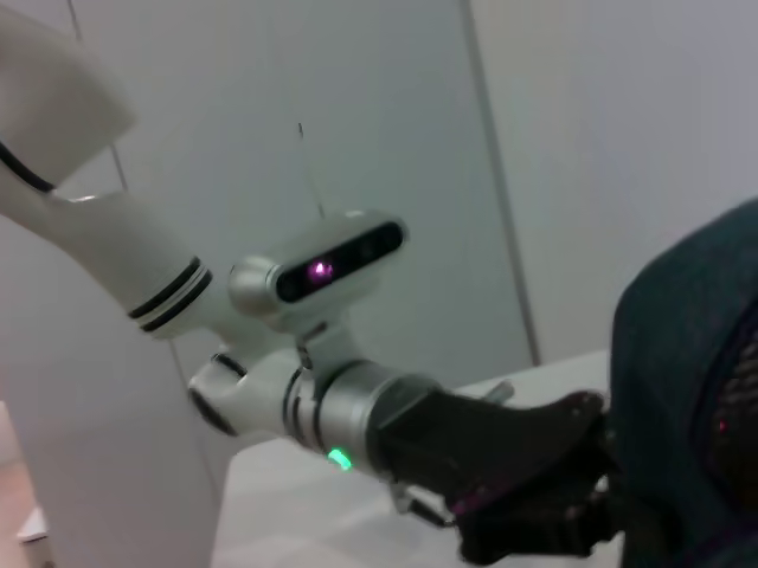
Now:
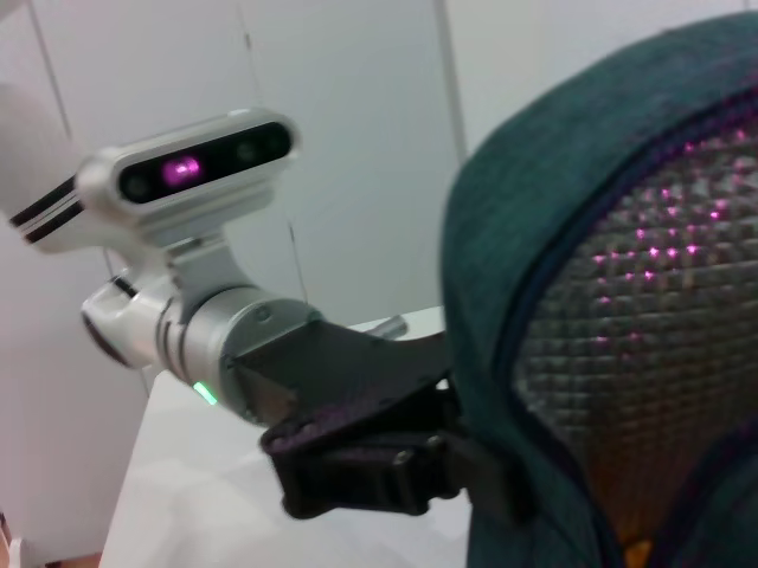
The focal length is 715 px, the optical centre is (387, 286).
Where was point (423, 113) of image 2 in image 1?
[475, 180]
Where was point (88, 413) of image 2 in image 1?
[166, 490]
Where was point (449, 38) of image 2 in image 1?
[496, 109]
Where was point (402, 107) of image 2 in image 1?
[454, 176]
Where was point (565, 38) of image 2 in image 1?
[612, 103]
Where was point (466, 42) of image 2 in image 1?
[513, 111]
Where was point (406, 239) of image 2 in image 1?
[466, 302]
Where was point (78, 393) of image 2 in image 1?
[156, 470]
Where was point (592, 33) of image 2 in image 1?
[639, 97]
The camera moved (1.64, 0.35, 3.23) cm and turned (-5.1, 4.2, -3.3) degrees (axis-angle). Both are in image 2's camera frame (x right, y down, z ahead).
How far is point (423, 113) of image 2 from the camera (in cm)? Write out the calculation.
In image 1: (475, 180)
Lens distortion: small
With the camera's turn undone = (475, 180) rotated by (5.1, -4.2, 3.3) degrees = (431, 119)
Parallax in x = 431 − 423 = 8 px, too small to triangulate
Depth by eye ≈ 131.6 cm
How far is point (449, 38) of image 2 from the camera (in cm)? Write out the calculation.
In image 1: (496, 109)
Lens distortion: small
With the camera's turn undone = (496, 109) rotated by (5.1, -4.2, 3.3) degrees = (457, 47)
Parallax in y = 47 − 38 = 9 px, too small to triangulate
Depth by eye ≈ 124.9 cm
